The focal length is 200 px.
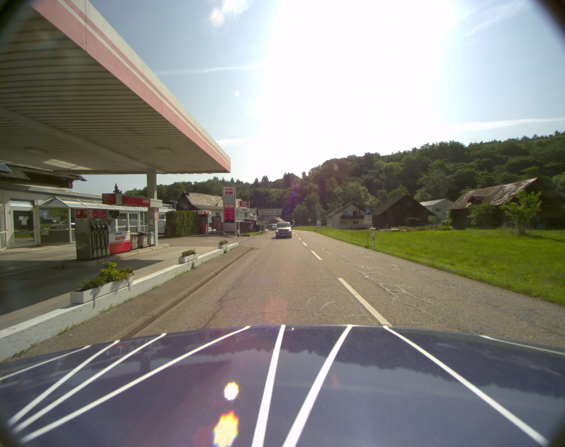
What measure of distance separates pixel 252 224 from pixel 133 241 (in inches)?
1119

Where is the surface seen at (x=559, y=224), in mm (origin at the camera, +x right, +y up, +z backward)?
(35601, 106, -25649)

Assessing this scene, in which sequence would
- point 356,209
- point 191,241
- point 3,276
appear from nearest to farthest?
point 3,276
point 191,241
point 356,209

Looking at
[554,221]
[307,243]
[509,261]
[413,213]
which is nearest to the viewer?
[509,261]

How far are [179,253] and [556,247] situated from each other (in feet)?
79.1

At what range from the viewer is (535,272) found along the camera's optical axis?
753 centimetres

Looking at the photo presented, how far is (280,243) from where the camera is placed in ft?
57.6

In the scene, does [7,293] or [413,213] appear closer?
[7,293]

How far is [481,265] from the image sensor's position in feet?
28.1

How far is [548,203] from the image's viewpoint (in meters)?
28.1

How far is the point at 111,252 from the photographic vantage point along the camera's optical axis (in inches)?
328

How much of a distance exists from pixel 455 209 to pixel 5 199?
57.0m

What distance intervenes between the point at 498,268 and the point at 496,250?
22.7 ft

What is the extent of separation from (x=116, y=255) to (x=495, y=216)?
44.1 meters

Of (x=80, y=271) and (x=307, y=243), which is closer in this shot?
(x=80, y=271)

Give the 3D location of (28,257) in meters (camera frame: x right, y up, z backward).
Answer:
(-12.50, -1.54, -9.73)

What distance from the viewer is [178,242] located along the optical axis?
625 inches

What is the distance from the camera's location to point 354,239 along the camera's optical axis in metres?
23.2

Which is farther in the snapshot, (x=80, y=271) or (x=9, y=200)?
(x=9, y=200)

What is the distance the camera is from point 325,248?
15667 millimetres

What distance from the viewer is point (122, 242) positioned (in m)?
8.88

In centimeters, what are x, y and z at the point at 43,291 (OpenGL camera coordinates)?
(-609, -166, -503)

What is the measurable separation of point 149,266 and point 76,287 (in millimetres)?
2367
